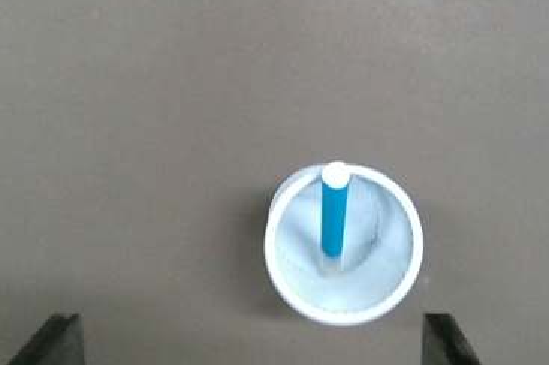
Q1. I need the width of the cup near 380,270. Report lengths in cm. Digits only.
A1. 9.2

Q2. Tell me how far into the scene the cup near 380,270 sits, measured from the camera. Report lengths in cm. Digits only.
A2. 37.9

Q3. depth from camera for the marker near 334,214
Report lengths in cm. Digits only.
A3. 33.5

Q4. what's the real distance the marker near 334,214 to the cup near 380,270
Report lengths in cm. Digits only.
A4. 7.0

